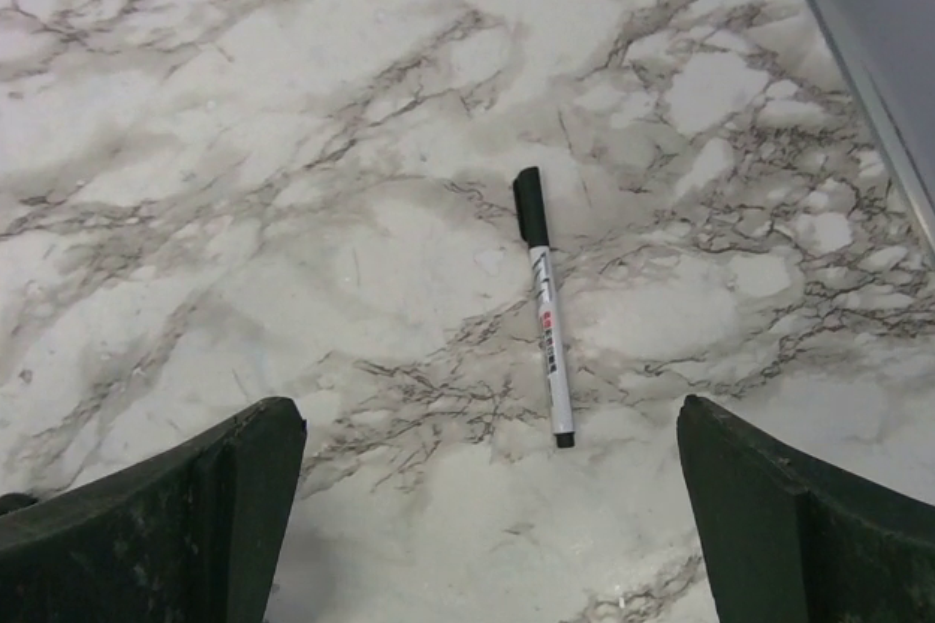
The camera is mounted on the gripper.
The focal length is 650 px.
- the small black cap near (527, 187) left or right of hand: right
